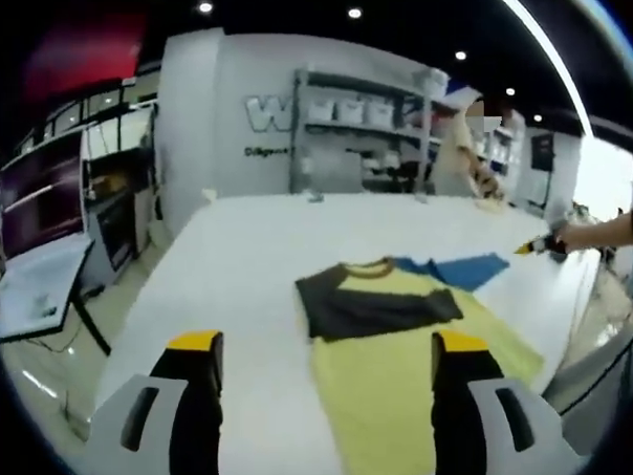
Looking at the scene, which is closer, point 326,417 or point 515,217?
point 326,417

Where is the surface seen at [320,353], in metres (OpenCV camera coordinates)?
(0.004, 0.163, 0.283)

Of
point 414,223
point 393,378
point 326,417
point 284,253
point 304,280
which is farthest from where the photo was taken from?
point 414,223

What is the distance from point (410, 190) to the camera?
8.246 ft

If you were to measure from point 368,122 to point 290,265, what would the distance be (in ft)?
7.179

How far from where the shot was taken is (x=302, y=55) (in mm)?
2125

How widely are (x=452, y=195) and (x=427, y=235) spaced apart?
105.3cm

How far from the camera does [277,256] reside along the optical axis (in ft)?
1.784

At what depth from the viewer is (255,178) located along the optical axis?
2.651 m

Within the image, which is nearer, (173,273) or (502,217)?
(173,273)

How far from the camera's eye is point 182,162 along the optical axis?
2.069m

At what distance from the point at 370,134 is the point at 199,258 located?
288.8 centimetres

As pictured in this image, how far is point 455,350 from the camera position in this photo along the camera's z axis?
0.076m

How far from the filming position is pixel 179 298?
36.9cm

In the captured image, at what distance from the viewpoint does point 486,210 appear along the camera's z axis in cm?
112.0

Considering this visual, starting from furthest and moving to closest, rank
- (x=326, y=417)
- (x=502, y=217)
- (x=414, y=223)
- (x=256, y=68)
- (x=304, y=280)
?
(x=256, y=68) > (x=502, y=217) > (x=414, y=223) > (x=304, y=280) > (x=326, y=417)

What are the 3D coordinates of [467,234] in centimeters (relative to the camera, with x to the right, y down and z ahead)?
(58.9, -1.2, 72.7)

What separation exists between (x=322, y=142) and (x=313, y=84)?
0.774m

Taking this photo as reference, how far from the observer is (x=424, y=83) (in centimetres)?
217.4

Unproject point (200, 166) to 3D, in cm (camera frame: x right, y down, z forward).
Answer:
(-130.4, -79.2, 217.1)

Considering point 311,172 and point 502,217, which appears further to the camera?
point 311,172

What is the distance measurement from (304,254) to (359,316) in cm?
24.7

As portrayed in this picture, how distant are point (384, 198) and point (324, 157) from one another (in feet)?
3.259
